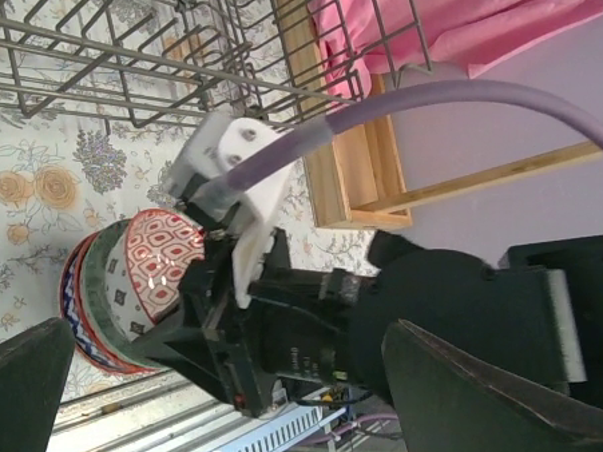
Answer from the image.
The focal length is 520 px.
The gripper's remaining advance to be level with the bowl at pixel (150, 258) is 137 mm.
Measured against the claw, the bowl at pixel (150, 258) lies left.
